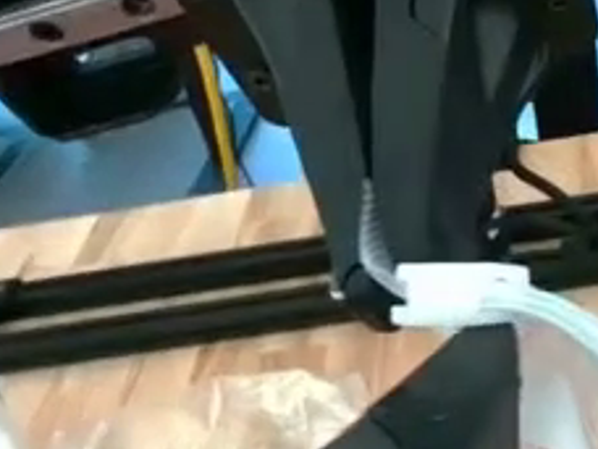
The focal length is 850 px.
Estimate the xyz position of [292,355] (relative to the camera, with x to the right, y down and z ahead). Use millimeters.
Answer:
(-2, 82, 546)

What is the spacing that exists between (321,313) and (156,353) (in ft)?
0.368

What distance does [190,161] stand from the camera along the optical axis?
248.3cm

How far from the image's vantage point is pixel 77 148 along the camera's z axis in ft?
9.013

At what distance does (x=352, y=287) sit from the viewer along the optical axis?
111 millimetres

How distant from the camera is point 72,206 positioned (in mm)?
2434

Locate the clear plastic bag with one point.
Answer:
[573, 410]

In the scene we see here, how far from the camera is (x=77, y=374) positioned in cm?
59.5

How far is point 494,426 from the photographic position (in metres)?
0.078

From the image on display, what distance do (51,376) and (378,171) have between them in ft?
1.715

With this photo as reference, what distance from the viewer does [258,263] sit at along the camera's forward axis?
0.609 metres

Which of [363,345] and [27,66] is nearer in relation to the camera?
[27,66]

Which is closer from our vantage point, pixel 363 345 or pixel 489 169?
pixel 489 169

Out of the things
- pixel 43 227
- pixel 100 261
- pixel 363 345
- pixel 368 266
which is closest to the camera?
pixel 368 266

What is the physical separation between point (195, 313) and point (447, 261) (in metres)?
0.489

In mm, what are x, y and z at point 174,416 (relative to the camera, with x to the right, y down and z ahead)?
(-59, 95, 449)

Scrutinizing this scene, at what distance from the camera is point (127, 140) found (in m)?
2.712
